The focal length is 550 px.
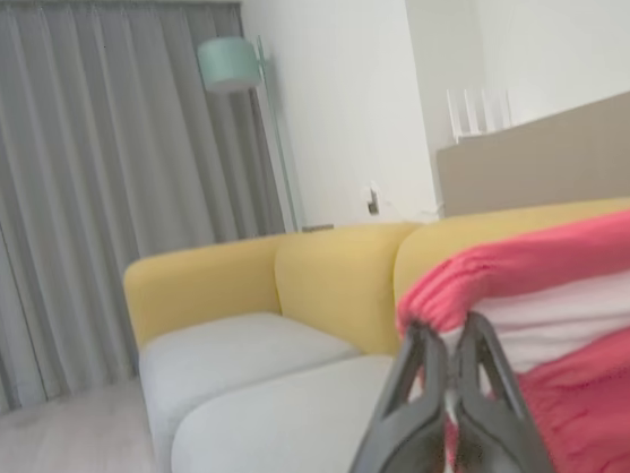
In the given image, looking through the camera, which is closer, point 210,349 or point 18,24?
point 210,349

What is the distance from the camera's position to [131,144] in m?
3.315

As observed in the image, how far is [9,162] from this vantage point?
124.03 inches

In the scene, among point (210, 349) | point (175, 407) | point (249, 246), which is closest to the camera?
point (175, 407)

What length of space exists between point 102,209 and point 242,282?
110.1cm

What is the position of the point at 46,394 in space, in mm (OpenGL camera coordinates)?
(-1341, -817, -3116)

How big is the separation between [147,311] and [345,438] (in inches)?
70.42

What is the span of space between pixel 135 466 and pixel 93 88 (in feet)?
6.923

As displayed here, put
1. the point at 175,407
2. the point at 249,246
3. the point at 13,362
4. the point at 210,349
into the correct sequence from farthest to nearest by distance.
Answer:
the point at 13,362 > the point at 249,246 > the point at 210,349 > the point at 175,407

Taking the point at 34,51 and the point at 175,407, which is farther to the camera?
the point at 34,51

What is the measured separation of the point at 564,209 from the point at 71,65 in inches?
116.16

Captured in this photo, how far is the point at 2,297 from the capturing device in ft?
10.146

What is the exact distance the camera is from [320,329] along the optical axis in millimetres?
2034

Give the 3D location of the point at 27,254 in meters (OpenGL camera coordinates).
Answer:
(-1.408, -0.102, -3.153)

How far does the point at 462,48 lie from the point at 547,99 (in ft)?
1.210

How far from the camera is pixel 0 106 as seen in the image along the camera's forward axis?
124.11 inches

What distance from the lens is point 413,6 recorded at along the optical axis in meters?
1.762

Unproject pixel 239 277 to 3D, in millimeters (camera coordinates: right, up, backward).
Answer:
(-316, -187, -2555)

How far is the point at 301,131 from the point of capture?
2900 millimetres

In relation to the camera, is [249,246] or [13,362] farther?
[13,362]

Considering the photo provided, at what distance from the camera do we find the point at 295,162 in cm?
306.1

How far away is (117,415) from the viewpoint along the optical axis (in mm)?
2529

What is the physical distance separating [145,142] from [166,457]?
7.253 feet
